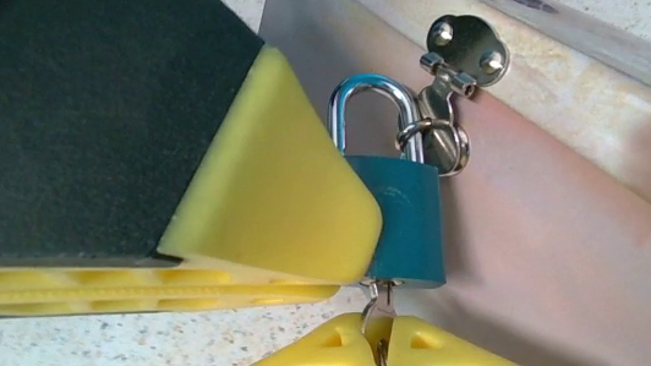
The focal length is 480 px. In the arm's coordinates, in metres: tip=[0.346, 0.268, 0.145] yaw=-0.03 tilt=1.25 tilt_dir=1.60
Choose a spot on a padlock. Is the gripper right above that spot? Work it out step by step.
Padlock: pixel (409, 223)
Spot straight below the gripper: (384, 344)
Error right in the image ≈ 0.009 m
Error up in the image ≈ 0.015 m
Image right, in the arm's axes = (cos(yaw), sin(yaw)) = (cos(-0.03), sin(-0.03)) = (1.000, -0.030)
Image up, in the arm's axes = (-sin(yaw), cos(yaw)) = (0.030, 1.000)
Move = error right × image right + error up × image up = 0.009 × (1.000, -0.030) + 0.015 × (0.030, 1.000) = (0.009, 0.015) m
Goal = tip + move = (0.346, 0.268) + (0.009, 0.015) = (0.355, 0.283) m
Distance to move = √(0.009² + 0.015²) = 0.017 m
Lined up (within 0.02 m)? 0.017 < 0.02, so yes
